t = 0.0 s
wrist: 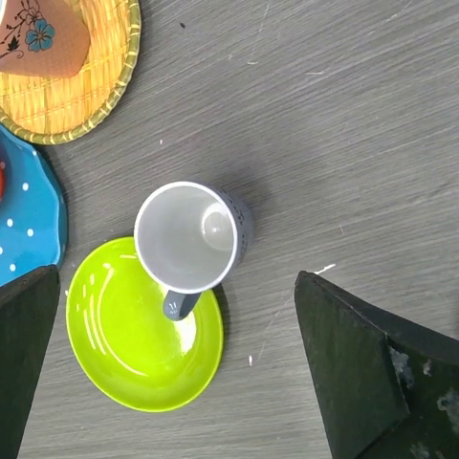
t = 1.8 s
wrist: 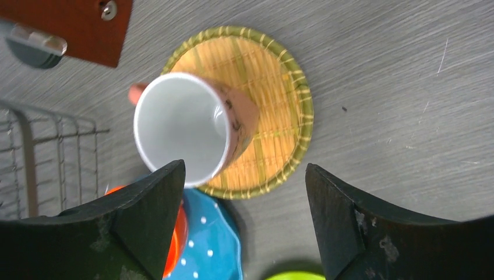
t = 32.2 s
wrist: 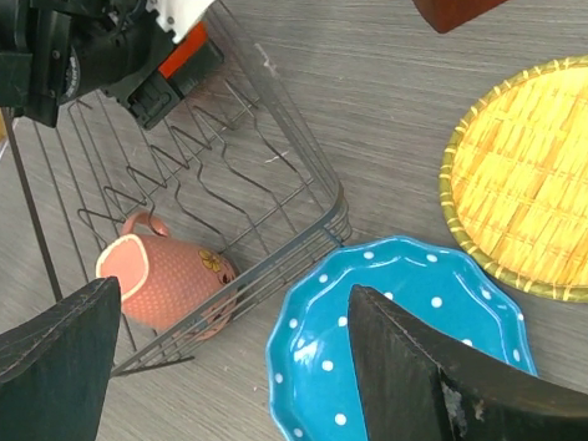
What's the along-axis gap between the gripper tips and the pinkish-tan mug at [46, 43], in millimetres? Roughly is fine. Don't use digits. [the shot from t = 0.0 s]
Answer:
Two hundred nineteen millimetres.
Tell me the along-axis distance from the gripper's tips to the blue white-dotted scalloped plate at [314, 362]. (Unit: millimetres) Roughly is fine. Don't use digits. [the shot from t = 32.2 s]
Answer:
One hundred fifteen millimetres.
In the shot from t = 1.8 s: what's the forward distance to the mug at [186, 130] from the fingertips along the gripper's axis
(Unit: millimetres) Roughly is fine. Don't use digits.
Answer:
Sixty-seven millimetres.
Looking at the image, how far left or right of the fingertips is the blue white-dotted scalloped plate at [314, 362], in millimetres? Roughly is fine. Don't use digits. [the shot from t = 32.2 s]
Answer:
Right: sixty-two millimetres.
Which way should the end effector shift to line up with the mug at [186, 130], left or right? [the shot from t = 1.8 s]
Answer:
Left.
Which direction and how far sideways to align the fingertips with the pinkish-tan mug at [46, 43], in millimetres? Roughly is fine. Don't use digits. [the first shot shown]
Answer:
Left: ninety-nine millimetres.
